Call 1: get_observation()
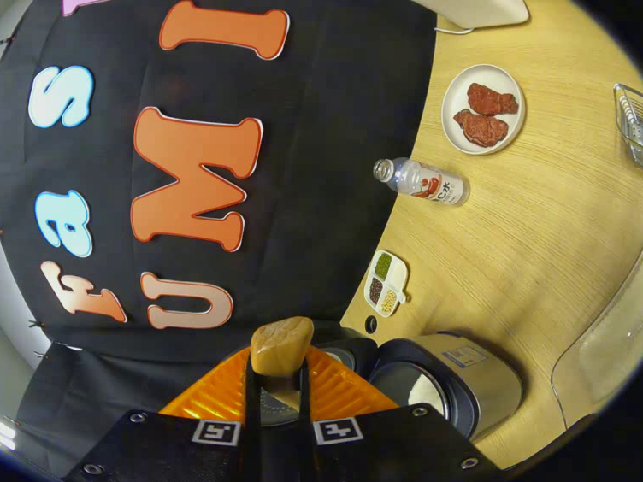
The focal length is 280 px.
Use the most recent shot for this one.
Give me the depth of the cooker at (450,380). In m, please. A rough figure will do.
0.24 metres, roughly.
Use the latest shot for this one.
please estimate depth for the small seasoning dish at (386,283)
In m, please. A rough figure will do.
It's roughly 0.67 metres from the lens.
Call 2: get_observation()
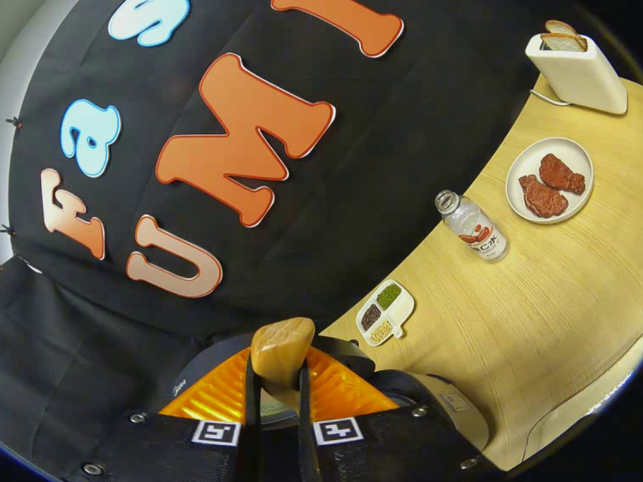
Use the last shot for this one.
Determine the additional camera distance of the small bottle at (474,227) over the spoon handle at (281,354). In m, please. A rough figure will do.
It's 0.27 metres farther away.
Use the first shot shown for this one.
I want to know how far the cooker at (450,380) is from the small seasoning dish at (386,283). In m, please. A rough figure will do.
Just about 0.43 metres.
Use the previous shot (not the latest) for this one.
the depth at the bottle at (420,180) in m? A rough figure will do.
The bottle at (420,180) sits about 0.40 metres away.
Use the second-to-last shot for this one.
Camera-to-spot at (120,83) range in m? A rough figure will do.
Somewhere near 0.38 metres.
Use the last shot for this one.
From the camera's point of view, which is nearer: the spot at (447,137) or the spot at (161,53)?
The spot at (161,53), it seems.
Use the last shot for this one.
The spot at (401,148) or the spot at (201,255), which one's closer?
The closer one is the spot at (401,148).
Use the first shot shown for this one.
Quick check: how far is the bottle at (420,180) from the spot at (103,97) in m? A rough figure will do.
My estimate is 0.68 metres.
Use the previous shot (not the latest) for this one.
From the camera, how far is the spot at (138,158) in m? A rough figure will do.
Somewhere near 0.49 metres.
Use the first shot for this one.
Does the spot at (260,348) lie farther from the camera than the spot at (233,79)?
no
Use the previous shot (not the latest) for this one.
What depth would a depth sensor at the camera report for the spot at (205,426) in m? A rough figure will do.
Looks like 0.06 metres.
